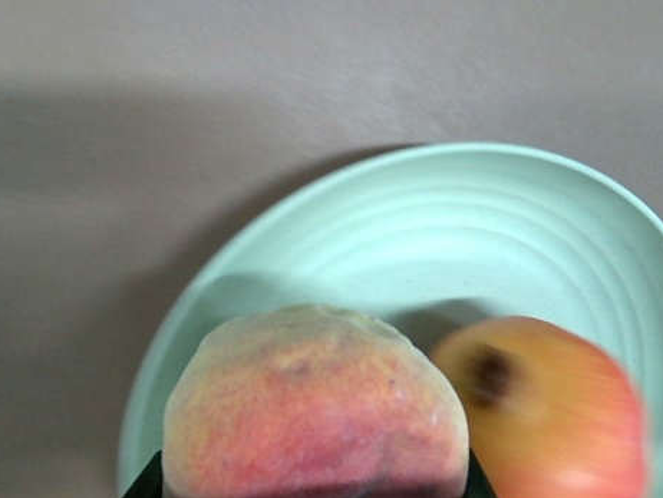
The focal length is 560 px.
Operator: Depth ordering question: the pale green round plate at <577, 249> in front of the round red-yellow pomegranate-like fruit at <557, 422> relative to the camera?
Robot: no
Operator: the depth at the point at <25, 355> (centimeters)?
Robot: 18.8 cm
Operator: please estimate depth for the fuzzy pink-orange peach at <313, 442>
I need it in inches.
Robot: 4.3 in
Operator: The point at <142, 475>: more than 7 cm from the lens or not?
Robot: yes
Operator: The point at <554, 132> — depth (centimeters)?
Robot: 20.7 cm
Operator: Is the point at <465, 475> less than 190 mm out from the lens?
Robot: yes
